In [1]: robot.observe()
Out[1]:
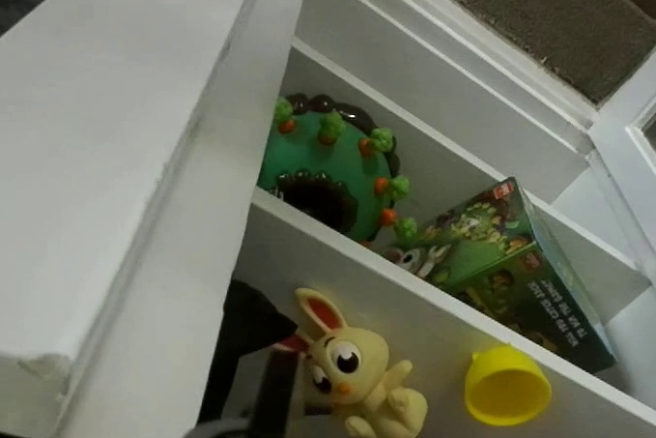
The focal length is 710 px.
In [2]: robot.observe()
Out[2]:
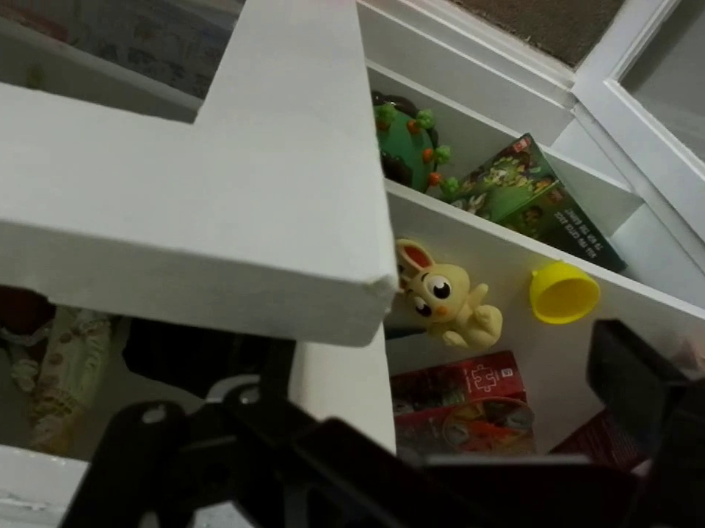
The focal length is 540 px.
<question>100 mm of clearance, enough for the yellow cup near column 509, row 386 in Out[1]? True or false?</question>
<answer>true</answer>
